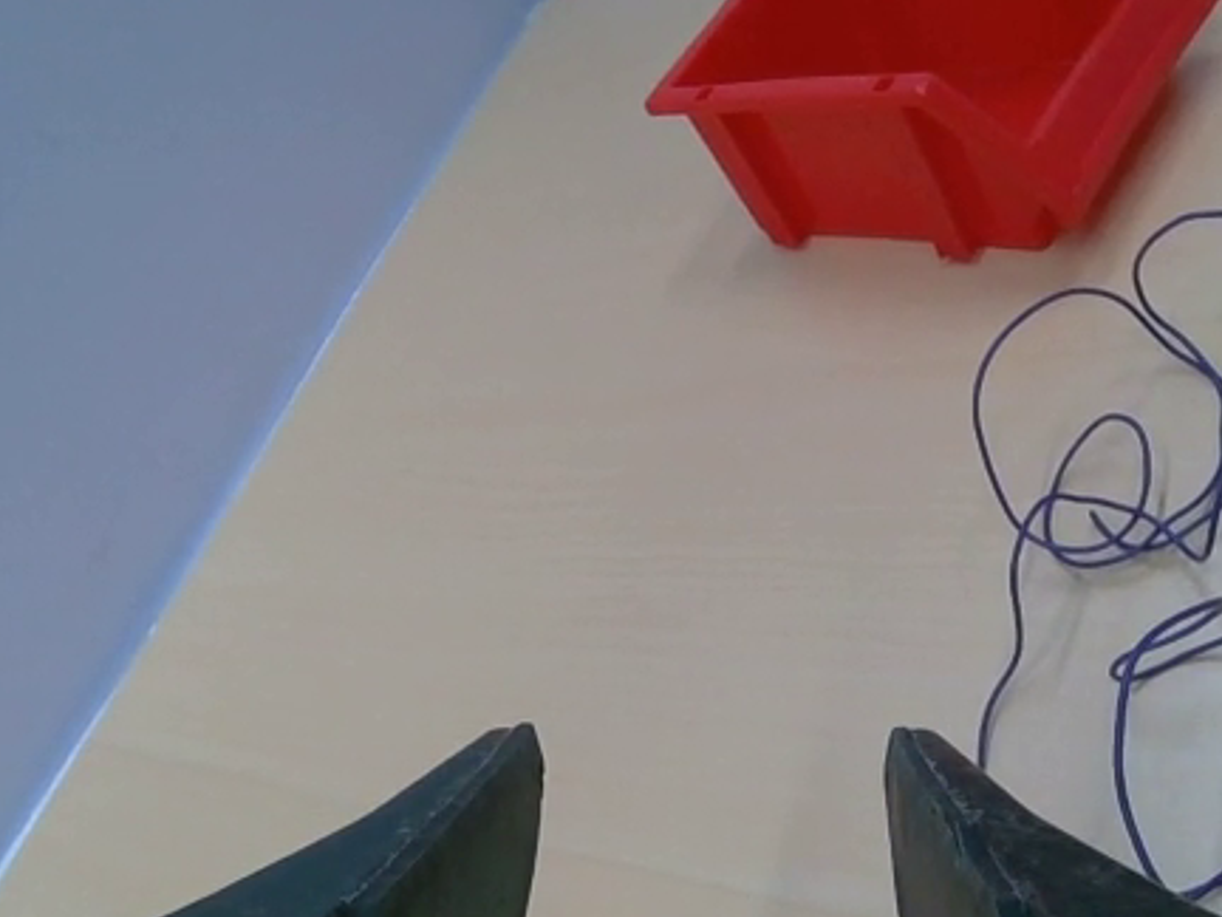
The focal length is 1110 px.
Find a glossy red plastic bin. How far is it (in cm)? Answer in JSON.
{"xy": [1039, 49], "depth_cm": 44.9}
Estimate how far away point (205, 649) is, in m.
0.543
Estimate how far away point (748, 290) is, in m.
0.480
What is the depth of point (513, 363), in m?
0.543
